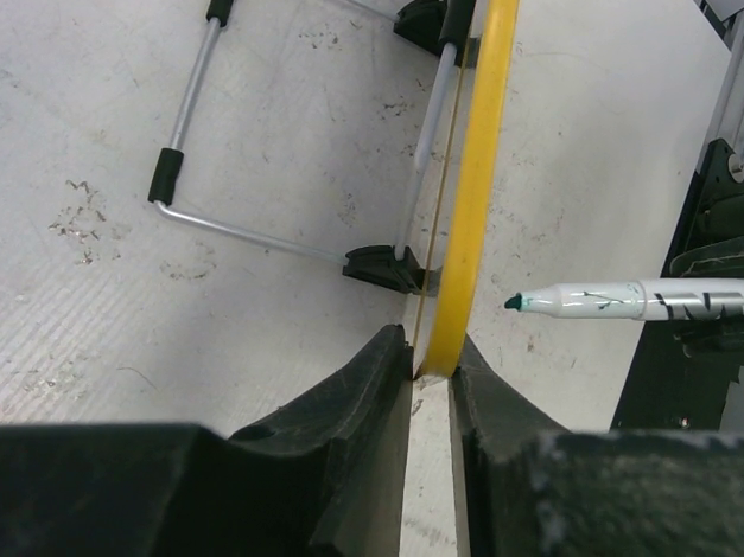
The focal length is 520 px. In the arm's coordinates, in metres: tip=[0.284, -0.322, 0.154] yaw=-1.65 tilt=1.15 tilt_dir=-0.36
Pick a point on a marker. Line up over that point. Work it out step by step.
Marker: at (661, 299)
Going straight down, the gripper lands at: (425, 337)
Offset right in the image ≈ 0.028 m
Offset up in the image ≈ 0.006 m
Image right, in the arm's axes = (cos(yaw), sin(yaw)) = (cos(-1.65), sin(-1.65)) = (-0.079, -0.997)
Image up, in the arm's axes = (-sin(yaw), cos(yaw)) = (0.997, -0.079)
Move = offset right · image right + offset up · image up = 0.028 · (-0.079, -0.997) + 0.006 · (0.997, -0.079) = (0.004, -0.028) m
Target = tip + move = (0.284, -0.322) + (0.004, -0.028) = (0.288, -0.350) m
Distance to move = √(0.004² + (-0.028)²) = 0.028 m
Lined up to begin with (within 0.02 m)? 0.028 ≥ 0.02, so no
